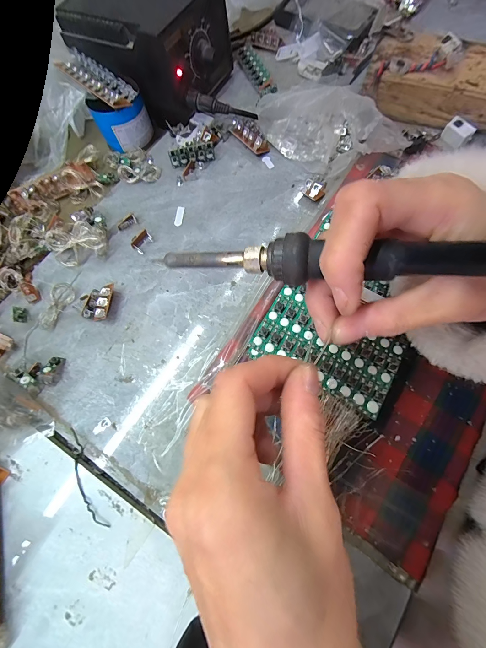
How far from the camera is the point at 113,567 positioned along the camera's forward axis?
0.193m

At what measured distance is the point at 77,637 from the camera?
18.1 centimetres

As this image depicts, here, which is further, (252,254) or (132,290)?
(132,290)

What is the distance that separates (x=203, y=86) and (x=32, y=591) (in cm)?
47.8

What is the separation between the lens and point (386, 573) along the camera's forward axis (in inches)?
7.47

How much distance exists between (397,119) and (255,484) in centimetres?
40.1

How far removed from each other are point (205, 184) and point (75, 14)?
0.636 ft

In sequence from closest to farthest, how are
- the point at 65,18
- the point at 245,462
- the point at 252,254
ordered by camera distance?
the point at 245,462 → the point at 252,254 → the point at 65,18

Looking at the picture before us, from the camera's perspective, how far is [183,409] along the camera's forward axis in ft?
0.734

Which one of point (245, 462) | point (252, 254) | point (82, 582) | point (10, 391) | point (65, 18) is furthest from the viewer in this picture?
point (65, 18)

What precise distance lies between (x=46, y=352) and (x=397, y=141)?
14.93 inches

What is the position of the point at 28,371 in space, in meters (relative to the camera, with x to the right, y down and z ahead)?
(-0.180, 0.040, 0.232)

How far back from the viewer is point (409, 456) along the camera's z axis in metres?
0.209

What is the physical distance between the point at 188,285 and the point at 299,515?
8.13 inches

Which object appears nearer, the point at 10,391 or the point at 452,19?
the point at 10,391

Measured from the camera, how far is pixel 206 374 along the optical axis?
230mm

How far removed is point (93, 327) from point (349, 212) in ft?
0.761

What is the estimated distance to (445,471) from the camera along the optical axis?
0.673 feet

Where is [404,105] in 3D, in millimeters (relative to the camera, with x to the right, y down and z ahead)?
(174, -236, 298)

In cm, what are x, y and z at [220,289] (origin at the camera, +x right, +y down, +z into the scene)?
(-2.1, -3.2, 25.7)

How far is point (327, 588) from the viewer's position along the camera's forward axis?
3.25 inches

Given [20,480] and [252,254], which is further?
[20,480]

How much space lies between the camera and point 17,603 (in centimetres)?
18.6
